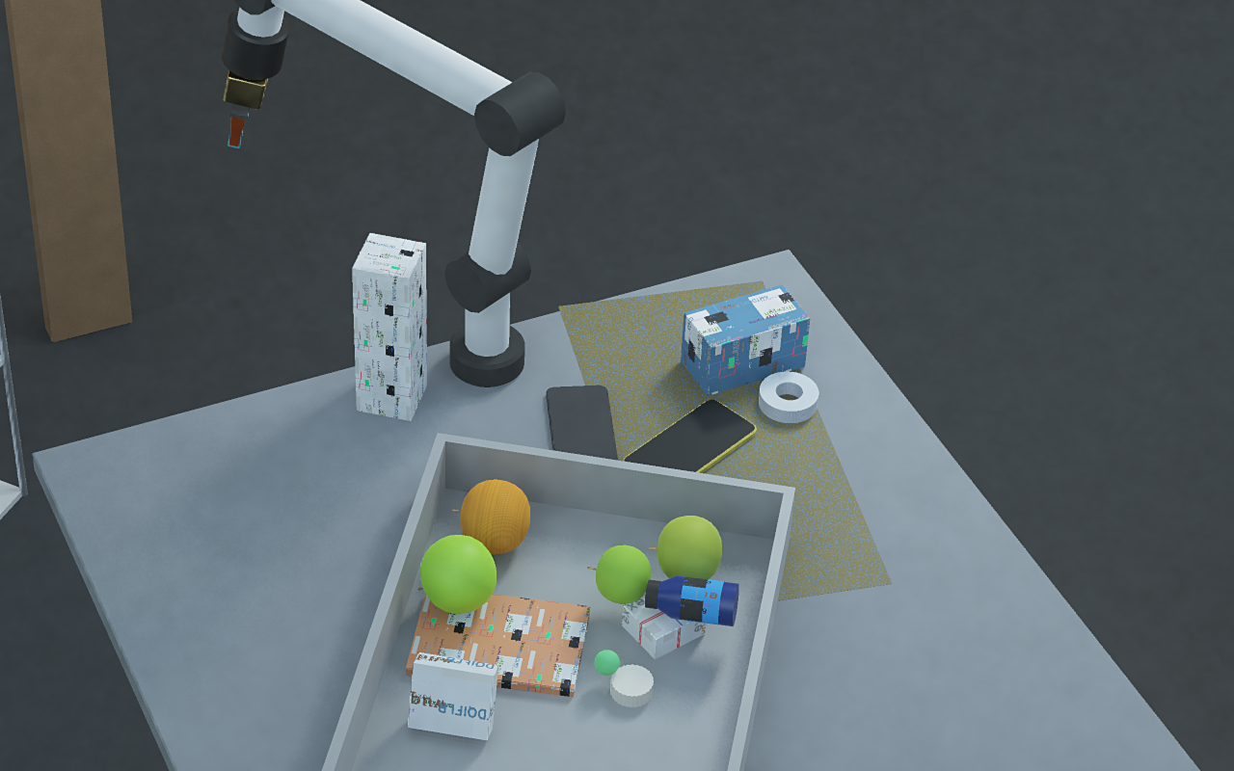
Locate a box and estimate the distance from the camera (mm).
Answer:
[389, 326], 3199 mm

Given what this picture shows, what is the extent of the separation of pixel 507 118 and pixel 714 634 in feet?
1.945

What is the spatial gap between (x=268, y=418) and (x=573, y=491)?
1.237 ft

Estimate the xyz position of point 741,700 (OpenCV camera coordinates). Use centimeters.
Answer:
(12.6, 31.7, 288.6)

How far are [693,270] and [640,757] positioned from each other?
198.9 centimetres

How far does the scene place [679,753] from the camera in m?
2.926

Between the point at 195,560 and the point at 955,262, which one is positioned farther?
the point at 955,262

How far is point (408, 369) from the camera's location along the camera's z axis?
3.236m

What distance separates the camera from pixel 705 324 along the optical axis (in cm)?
332.0

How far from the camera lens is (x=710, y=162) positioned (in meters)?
5.046

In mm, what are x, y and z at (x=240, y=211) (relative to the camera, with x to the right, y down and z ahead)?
(-643, -297, 4893)

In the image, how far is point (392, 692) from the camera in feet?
9.753

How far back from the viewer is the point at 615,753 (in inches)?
115.06

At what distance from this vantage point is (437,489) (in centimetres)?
314.9

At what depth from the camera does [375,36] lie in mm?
3186

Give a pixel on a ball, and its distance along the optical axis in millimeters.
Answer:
(606,662), 2965 millimeters

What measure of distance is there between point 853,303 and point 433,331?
703mm

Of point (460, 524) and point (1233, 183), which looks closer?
point (460, 524)

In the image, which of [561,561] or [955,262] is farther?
[955,262]
